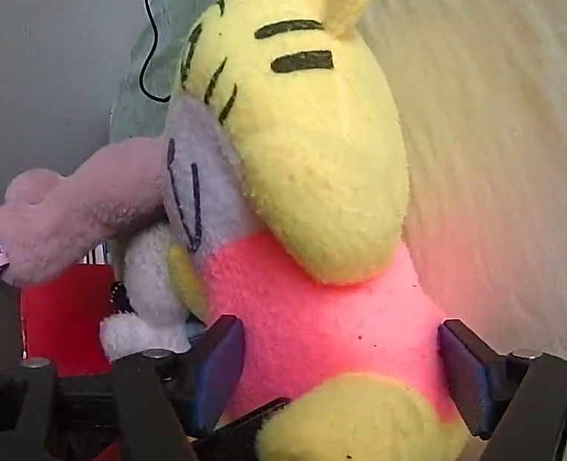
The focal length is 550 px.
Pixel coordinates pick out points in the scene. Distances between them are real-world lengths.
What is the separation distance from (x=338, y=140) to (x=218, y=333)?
0.182ft

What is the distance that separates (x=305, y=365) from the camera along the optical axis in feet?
0.446

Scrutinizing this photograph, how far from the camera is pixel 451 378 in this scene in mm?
122

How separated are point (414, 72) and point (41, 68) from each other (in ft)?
2.286

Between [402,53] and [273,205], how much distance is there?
10.0cm

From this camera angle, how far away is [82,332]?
381mm

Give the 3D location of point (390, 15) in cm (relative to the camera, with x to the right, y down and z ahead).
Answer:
(4.1, -8.4, 20.4)

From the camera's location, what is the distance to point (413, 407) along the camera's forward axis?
4.35 inches

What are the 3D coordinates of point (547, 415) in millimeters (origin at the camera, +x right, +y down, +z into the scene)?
(37, 27, 71)

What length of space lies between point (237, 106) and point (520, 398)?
0.099 metres

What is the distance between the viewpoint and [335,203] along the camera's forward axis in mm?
128

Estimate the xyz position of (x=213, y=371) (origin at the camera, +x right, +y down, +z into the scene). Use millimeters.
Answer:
(-14, 28, 109)

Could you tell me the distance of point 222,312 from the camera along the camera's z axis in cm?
15.5

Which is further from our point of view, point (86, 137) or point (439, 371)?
point (86, 137)

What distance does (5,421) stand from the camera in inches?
2.94

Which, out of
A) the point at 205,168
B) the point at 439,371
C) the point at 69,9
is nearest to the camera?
the point at 439,371

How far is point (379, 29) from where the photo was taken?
0.210m

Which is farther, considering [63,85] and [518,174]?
[63,85]

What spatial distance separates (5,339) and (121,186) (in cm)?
182.0

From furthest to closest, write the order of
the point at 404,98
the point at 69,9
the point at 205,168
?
the point at 69,9 → the point at 404,98 → the point at 205,168

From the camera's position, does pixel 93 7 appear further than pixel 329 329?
Yes

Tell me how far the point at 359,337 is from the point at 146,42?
1.964ft

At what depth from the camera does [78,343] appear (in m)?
0.375
